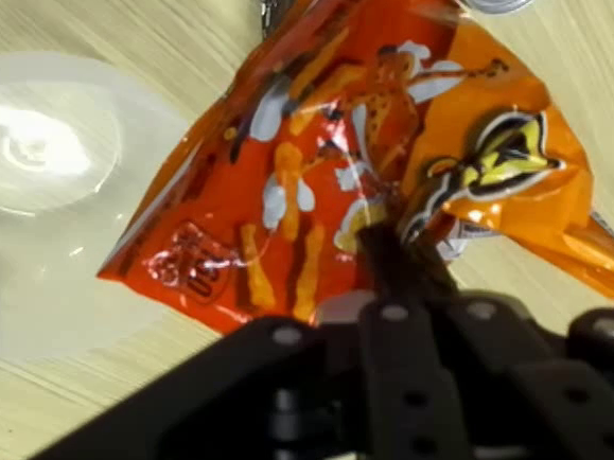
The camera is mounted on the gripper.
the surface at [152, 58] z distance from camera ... 463 millimetres
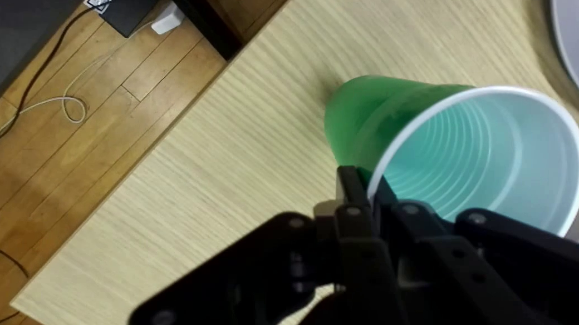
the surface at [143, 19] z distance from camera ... 862 millimetres
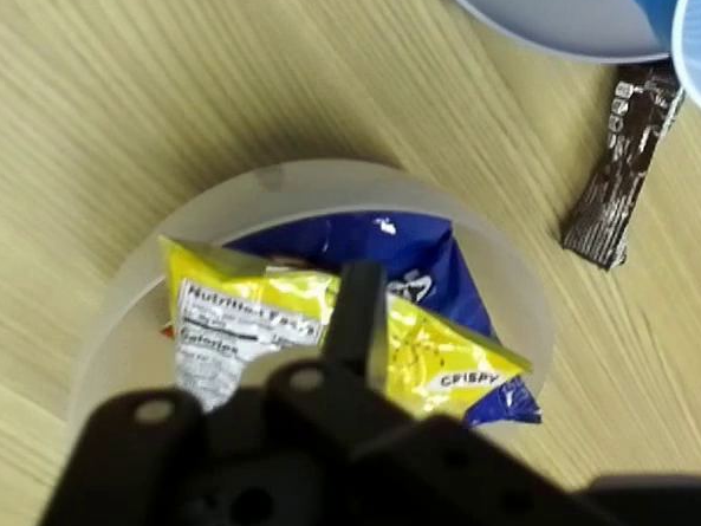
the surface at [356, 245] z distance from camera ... 341 millimetres
